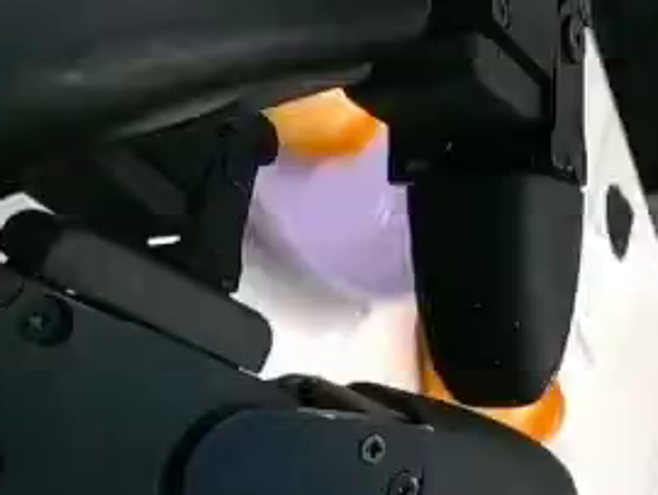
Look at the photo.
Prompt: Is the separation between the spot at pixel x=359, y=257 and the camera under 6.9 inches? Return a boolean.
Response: False

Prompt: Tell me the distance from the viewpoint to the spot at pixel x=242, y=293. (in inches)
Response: 13.1 inches

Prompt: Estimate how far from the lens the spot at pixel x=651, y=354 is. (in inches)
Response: 29.7 inches

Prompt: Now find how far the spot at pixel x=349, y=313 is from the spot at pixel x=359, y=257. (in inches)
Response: 1.0 inches

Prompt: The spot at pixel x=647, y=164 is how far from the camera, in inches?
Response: 40.4 inches

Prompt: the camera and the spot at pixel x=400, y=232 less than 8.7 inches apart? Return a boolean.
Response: False

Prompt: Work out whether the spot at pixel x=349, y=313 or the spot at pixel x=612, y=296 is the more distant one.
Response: The spot at pixel x=612, y=296

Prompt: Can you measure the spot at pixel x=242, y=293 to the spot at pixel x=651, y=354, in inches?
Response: 20.3 inches

